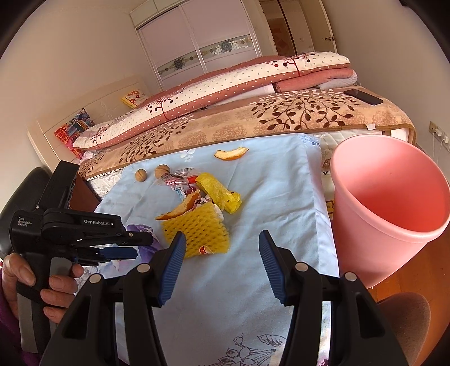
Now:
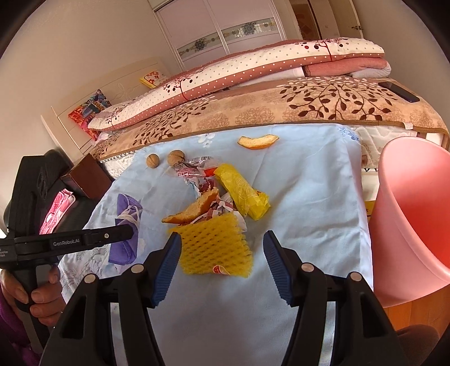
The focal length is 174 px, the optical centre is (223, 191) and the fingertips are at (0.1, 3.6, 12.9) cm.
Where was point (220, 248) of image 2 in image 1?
[204, 231]
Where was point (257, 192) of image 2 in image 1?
[231, 192]
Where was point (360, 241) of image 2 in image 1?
[316, 219]
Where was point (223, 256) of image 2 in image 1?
[206, 238]
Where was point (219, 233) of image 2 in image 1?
[202, 219]
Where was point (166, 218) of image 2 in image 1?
[159, 216]
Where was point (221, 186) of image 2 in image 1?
[202, 190]
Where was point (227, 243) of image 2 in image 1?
[209, 226]
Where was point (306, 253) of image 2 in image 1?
[272, 233]
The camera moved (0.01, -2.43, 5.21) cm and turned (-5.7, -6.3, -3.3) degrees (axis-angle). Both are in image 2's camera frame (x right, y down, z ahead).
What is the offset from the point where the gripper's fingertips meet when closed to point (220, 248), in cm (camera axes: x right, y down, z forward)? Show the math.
In image 1: (204, 231)
Lens distortion: small
With the camera's turn undone = (204, 231) rotated by (5.7, 6.3, 3.3) degrees = (222, 212)
Shift in y = 212 - 248 = -36 px
Pixels from centre = 212 - 191 = 21 px
Depth = (focal length × move down - pixels from centre × move ahead) / shift = (174 × (-2.43) - 21 × 5.21) / (-36) = (-422.82 - 109.41) / (-36) = -532.23 / (-36) = 14.8 cm
Right of the camera ≈ -0.2 cm
Down from the camera ≈ 5.1 cm
Offset = (right, down, depth) - fingertips = (-0.2, 5.1, 14.8) - (0.1, 3.6, 12.9) = (-0.3, 1.5, 1.9) cm
Between the fingers? no
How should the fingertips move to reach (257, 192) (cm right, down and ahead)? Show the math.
In image 1: (231, 192)
Lens distortion: small
With the camera's turn undone = (231, 192) rotated by (5.7, 6.3, 3.3) degrees = (251, 176)
Shift in y = 176 - 192 = -16 px
Pixels from centre = 176 - 191 = -15 px
Depth = (focal length × move down - pixels from centre × move ahead) / shift = (174 × (-2.43) - (-15) × 5.21) / (-16) = (-422.82 - (-78.15)) / (-16) = -344.67 / (-16) = 21.5 cm
Right of the camera = (x - centre x) × depth / focal length = (257 - 223) × 21.5 / 174 = 4.2 cm
Down from the camera = (y - centre y) × depth / focal length = (192 - 191) × 21.5 / 174 = 0.1 cm
Offset = (right, down, depth) - fingertips = (4.2, 0.1, 21.5) - (0.1, 3.6, 12.9) = (4.1, -3.5, 8.6) cm
Between the fingers? no
